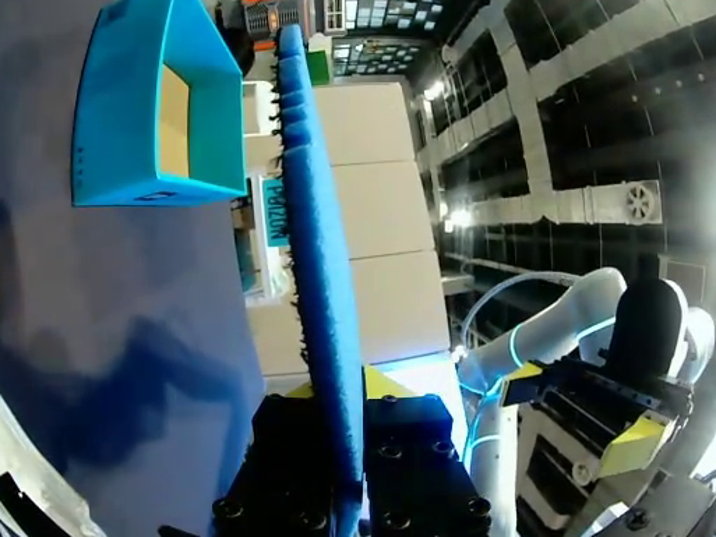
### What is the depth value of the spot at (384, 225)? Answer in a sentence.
It's roughly 2.30 metres from the lens.

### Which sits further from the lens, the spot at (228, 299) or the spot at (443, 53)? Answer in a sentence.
The spot at (443, 53) is further.

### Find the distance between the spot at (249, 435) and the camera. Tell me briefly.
Looks like 0.72 metres.

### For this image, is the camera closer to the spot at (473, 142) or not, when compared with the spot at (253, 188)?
no

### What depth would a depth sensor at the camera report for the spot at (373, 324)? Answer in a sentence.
It's 2.19 metres away.

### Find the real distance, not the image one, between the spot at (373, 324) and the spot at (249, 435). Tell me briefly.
Around 1.53 metres, point to point.

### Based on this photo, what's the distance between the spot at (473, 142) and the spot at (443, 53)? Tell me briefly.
Looks like 2.54 metres.

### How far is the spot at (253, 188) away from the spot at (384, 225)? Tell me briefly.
Roughly 1.09 metres in a straight line.

